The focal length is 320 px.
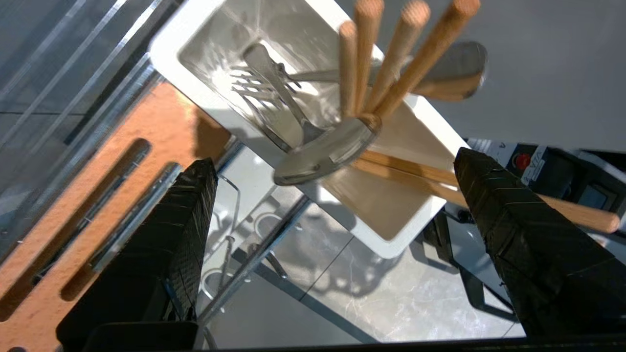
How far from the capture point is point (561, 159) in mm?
602

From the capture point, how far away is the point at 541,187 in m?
0.601

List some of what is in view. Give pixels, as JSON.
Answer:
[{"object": "slotted wooden strip", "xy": [88, 205]}, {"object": "spoon", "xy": [324, 152]}, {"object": "fork", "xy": [264, 78]}, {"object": "chopsticks", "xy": [417, 173]}]

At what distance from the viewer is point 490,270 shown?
1.991ft

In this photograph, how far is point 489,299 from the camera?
2.233 feet
